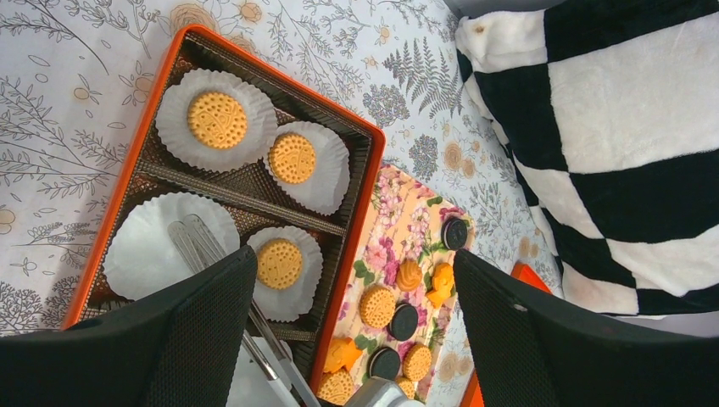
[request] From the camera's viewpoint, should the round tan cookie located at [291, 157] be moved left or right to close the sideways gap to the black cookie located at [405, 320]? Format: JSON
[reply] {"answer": "right"}
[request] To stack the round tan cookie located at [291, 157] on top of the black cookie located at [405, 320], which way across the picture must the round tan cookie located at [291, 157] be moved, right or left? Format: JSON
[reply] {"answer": "right"}
